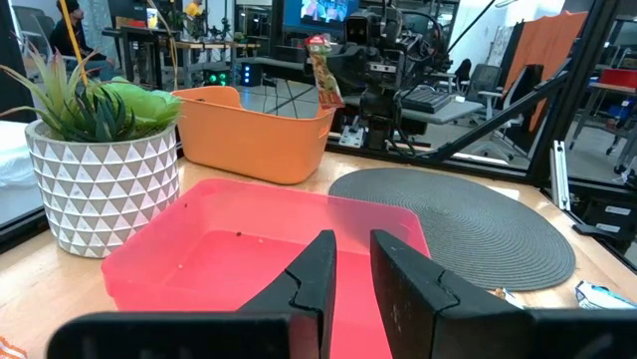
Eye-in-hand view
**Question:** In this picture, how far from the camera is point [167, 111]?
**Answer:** 13.6 inches

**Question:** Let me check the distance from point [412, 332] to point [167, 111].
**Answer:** 13.8 inches

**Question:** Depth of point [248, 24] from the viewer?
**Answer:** 171.1 inches

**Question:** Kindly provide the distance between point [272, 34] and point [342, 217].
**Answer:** 43.2 inches

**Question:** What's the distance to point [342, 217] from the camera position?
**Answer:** 15.1 inches

